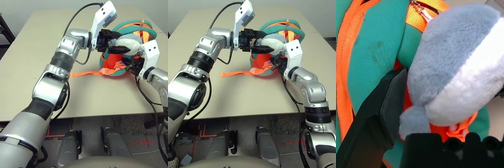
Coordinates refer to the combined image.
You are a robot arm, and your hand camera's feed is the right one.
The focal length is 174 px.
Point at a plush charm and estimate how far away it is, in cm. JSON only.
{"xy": [457, 64], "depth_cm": 9.3}
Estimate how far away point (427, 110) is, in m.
0.098
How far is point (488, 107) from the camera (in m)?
0.327
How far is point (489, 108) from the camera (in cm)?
32.6
